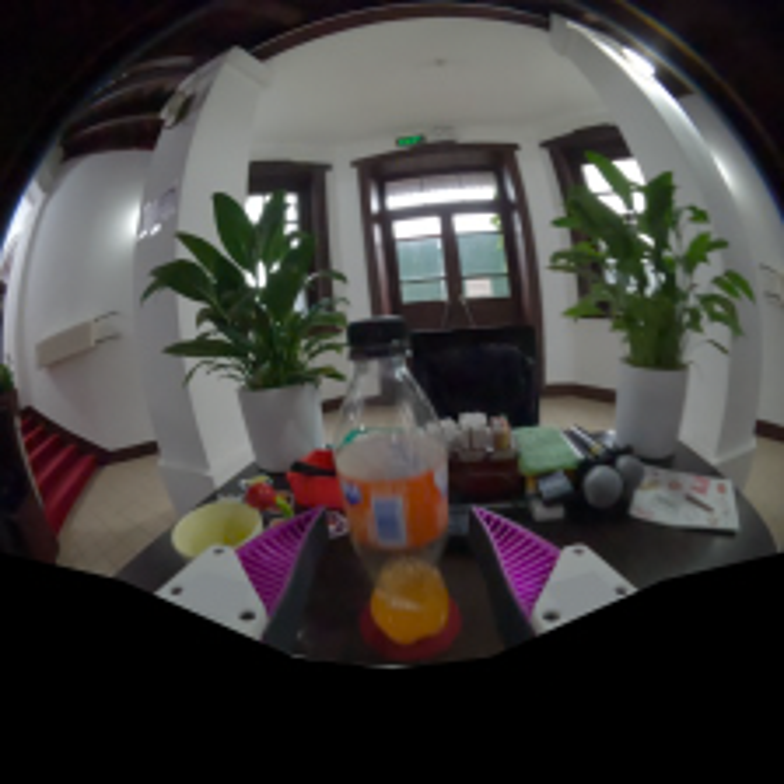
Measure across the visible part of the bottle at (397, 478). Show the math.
Physical size ≈ 5.1 cm
Endpoints: (345, 489), (444, 470)
Size in the image = √((444 - 345)² + (489 - 470)²) = 101 px
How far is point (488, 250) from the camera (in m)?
3.149
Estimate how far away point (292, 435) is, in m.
0.511
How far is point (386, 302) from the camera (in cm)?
351.8
